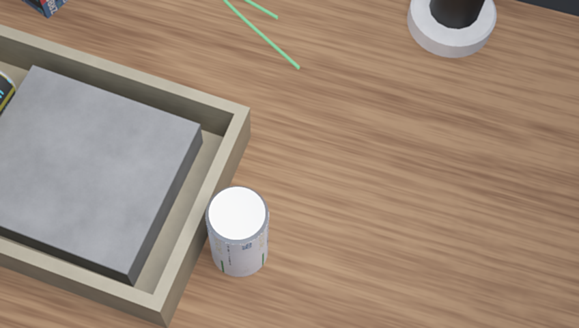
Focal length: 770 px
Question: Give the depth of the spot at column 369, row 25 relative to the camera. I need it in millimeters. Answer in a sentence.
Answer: The spot at column 369, row 25 lies at roughly 1050 mm from the camera.

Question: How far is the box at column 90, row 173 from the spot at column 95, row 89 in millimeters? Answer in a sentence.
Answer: The vector from the box at column 90, row 173 to the spot at column 95, row 89 has a length of 112 mm.

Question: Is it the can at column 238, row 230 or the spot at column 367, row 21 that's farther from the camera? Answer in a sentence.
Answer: Between the can at column 238, row 230 and the spot at column 367, row 21, the object deeper in the scene is the spot at column 367, row 21.

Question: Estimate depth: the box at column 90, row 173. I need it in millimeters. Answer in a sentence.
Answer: In this image, the depth of the box at column 90, row 173 is roughly 884 mm.

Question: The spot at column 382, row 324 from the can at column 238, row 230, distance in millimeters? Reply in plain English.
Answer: Straight-line distance, the spot at column 382, row 324 to the can at column 238, row 230: 214 mm.

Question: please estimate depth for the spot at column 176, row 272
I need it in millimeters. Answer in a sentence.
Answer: The spot at column 176, row 272 appears at a camera distance of 814 mm.

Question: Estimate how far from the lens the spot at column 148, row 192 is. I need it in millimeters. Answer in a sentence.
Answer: Seen from the camera, the spot at column 148, row 192 lies at a depth of 876 mm.

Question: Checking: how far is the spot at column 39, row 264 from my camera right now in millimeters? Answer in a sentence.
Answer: The spot at column 39, row 264 appears at a camera distance of 813 mm.

